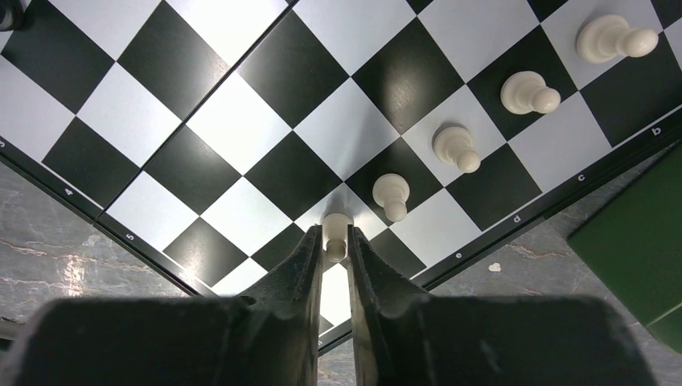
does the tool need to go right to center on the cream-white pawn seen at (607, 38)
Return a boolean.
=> True
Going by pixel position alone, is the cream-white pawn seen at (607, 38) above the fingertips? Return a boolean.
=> True
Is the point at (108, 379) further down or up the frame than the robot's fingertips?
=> Down
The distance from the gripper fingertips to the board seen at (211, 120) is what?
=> 70 mm
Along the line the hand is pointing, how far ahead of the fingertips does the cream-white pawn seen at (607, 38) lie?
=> 34 mm
